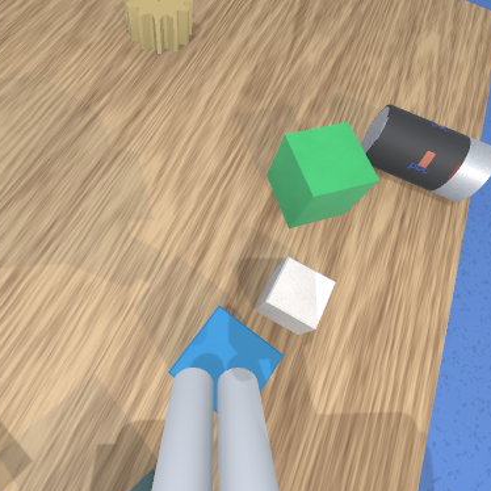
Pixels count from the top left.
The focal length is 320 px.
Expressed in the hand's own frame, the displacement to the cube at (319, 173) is 4.8 centimeters to the right, 6.1 centimeters up and 6.9 centimeters forward.
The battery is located 16.2 centimeters from the end effector's fingertips.
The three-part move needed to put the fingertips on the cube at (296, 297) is 3.5 centimeters to the right, 0.9 centimeters up and 4.5 centimeters forward.
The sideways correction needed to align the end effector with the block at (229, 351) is 0.5 centimeters to the right.
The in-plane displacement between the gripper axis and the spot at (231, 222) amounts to 0.9 centimeters to the right and 3.5 centimeters up.
